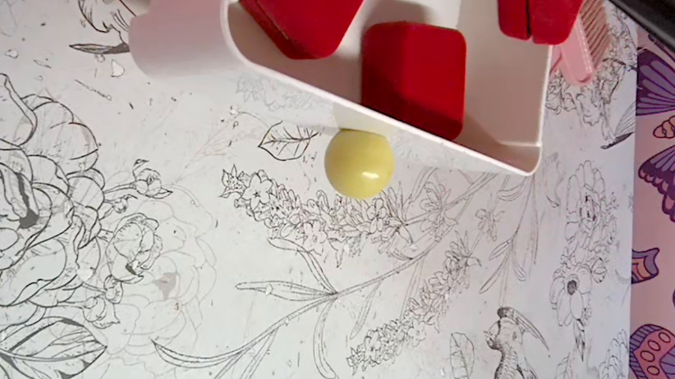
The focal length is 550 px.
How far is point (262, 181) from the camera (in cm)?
32.5
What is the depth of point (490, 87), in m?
0.281
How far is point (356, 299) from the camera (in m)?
0.374
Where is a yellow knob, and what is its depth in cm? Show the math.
Location: (357, 158)
Opposite edges: (323, 160), (393, 169)
Apparent span = √((393 - 323)² + (169 - 160)²) = 71 px
Physical span ≈ 2.9 cm
Distance = focal length · physical span / apparent span = 550 · 2.9 / 71 = 22.5 cm
